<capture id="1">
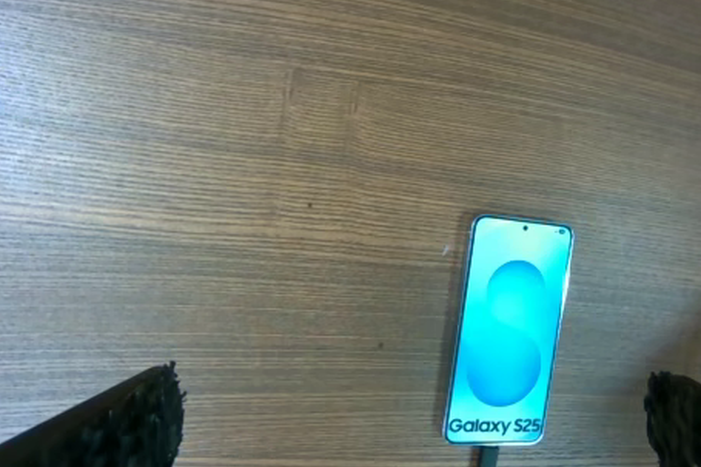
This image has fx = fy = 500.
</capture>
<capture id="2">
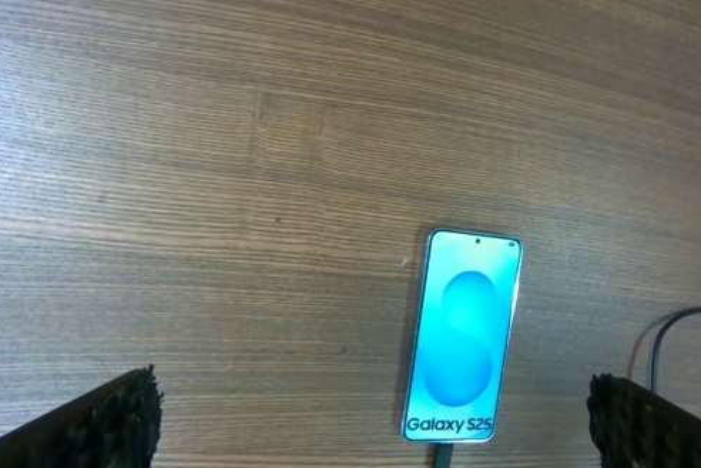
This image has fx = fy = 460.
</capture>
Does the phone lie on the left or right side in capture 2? Right
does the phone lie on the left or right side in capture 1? Right
